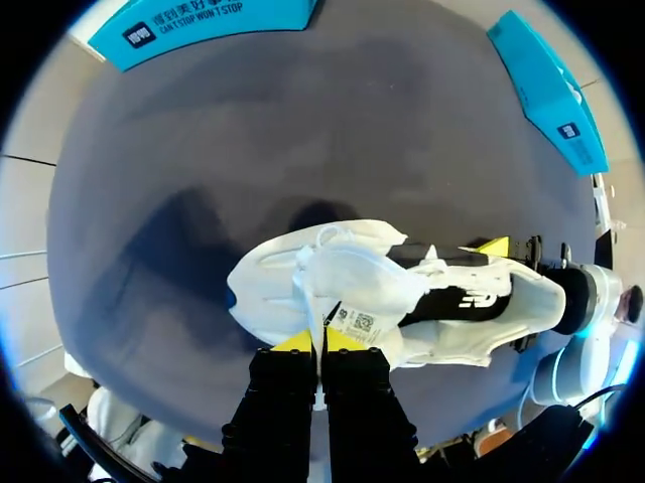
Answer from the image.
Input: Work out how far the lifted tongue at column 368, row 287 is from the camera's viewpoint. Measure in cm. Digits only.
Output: 11.5
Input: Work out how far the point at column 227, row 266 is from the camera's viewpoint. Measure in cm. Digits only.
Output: 18.9
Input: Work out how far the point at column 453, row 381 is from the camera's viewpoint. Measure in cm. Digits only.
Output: 21.3
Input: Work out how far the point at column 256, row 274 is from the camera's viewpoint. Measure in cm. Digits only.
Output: 13.1
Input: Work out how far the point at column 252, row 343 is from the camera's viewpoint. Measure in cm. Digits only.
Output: 19.4
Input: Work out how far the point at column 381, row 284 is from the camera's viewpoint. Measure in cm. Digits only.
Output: 11.5
